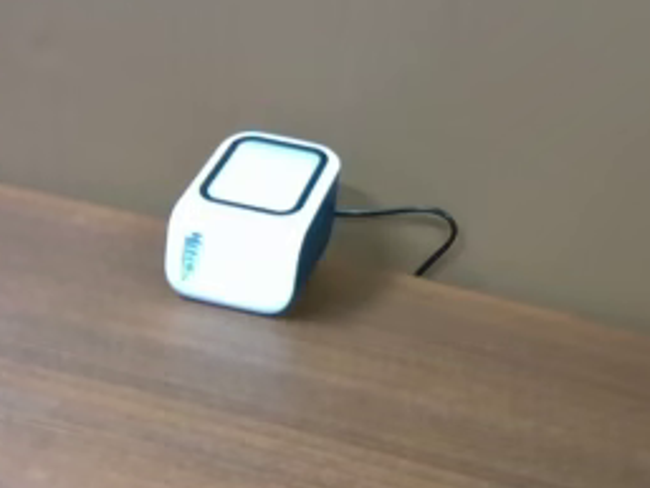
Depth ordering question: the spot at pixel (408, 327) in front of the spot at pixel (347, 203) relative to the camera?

Yes

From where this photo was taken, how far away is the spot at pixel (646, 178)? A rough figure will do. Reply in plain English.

Approximately 58 cm.

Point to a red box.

I don't see any red box in this image.

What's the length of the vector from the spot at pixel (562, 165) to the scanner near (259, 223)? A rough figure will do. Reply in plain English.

Around 23 cm.

